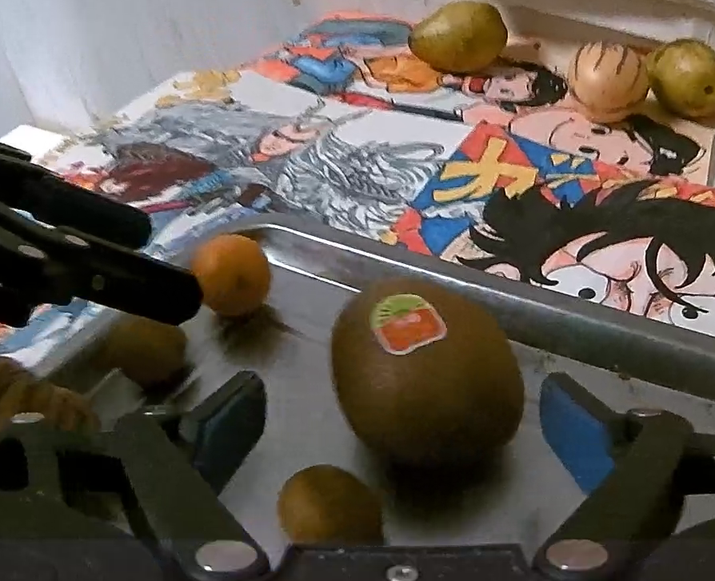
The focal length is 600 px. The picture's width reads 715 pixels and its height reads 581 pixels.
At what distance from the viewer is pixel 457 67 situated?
1.361 ft

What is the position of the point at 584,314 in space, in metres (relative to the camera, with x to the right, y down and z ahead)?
(0.085, 0.010, 0.213)

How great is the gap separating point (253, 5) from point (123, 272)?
0.528 metres

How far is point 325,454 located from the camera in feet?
0.645

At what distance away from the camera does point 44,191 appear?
21.0 cm

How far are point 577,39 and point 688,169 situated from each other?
0.559 ft

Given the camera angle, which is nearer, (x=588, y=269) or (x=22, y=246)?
(x=22, y=246)

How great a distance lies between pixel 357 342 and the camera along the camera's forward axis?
0.170 meters

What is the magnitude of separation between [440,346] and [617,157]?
0.727 ft

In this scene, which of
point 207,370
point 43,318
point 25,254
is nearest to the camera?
point 25,254

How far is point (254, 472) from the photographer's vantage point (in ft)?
0.637

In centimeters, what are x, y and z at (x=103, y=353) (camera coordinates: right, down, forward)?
(-10.6, 2.8, 23.4)

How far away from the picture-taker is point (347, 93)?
1.370 ft

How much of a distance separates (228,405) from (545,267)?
0.178 meters

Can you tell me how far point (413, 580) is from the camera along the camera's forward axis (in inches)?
2.14

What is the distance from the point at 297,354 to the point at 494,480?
9.2 centimetres

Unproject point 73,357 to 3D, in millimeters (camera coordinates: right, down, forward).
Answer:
(-117, 29, 225)

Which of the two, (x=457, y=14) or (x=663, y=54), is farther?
(x=457, y=14)

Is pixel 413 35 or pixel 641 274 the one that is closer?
pixel 641 274

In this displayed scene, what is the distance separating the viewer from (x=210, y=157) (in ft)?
1.163

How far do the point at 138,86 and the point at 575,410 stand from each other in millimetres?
864

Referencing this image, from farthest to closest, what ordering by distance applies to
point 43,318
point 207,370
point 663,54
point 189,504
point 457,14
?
point 457,14, point 663,54, point 43,318, point 207,370, point 189,504

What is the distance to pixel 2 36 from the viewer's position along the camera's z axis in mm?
1012
